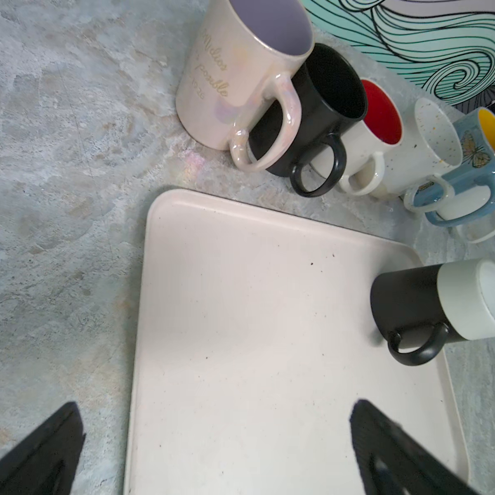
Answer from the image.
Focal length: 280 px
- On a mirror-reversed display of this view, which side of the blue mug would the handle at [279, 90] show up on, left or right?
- right
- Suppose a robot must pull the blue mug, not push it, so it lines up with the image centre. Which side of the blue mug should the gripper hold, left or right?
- left
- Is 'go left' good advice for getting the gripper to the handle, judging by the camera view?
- no
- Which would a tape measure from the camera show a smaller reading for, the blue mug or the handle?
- the handle
